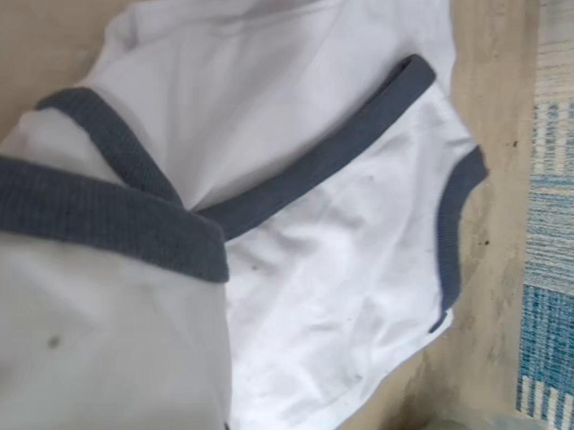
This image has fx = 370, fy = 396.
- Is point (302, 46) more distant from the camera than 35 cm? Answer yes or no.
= no
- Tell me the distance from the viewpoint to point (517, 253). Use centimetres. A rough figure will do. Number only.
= 45
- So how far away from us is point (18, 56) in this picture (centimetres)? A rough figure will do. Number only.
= 10
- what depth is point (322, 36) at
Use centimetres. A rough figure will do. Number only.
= 17
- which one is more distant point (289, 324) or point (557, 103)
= point (557, 103)
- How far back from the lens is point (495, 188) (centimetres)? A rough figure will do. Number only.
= 37
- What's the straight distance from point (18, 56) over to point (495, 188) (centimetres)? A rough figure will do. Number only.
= 37
